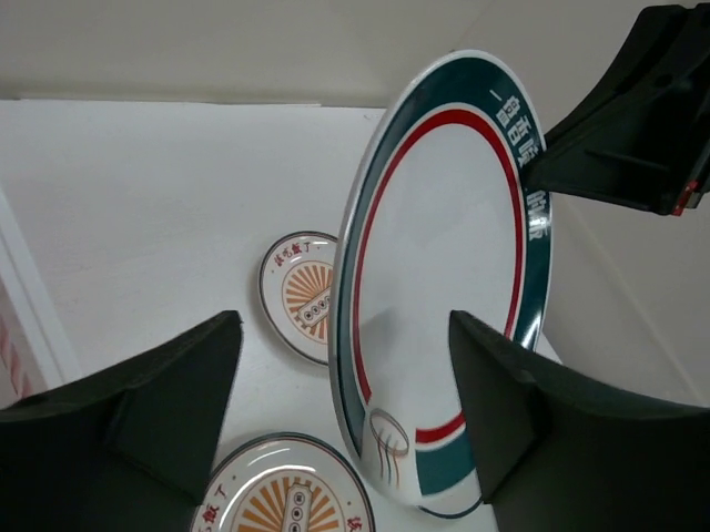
is point column 7, row 289 closer than 0.31 m to the camera -> yep
Farther one, point column 282, row 504 or point column 375, row 429? Reply in plain English. -> It's point column 282, row 504.
Which is nearer to us in this shot, point column 267, row 90 or point column 396, row 366? Reply in plain English. -> point column 396, row 366
Guess how far point column 492, row 157 is from the lens. Reply in plain English. -> Roughly 0.197 m from the viewpoint.
